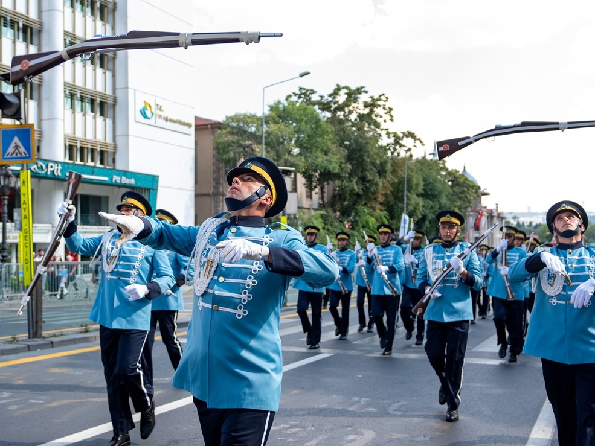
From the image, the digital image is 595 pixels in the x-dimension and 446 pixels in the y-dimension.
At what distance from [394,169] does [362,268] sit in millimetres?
39903

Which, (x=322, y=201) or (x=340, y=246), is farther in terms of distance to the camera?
(x=322, y=201)

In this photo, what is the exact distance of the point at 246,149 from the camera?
41.4 metres

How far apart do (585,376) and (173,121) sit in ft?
124

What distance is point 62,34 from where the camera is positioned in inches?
1311

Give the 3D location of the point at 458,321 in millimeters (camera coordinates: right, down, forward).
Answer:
(1766, 1082, 7910)

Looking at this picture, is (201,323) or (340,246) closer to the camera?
(201,323)

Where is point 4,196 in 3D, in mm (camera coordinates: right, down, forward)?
(-9495, -864, 23780)

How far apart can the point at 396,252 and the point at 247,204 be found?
10.5 metres

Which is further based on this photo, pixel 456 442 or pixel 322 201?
pixel 322 201

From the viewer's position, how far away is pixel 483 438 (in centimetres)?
656

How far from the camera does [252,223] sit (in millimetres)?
3822

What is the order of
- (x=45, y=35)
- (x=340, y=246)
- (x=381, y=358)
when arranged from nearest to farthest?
(x=381, y=358) → (x=340, y=246) → (x=45, y=35)

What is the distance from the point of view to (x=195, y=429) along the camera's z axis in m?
6.86

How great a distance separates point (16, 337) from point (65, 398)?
5.37 m

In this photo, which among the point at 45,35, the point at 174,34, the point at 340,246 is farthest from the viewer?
the point at 45,35

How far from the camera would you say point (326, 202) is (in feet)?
167

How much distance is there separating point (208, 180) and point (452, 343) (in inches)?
1645

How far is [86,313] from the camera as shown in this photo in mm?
15805

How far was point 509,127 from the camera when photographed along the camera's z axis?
20.9 feet

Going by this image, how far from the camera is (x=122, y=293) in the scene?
634cm

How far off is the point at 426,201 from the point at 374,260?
1990 inches

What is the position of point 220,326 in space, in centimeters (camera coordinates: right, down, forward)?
(-39, 52, 366)
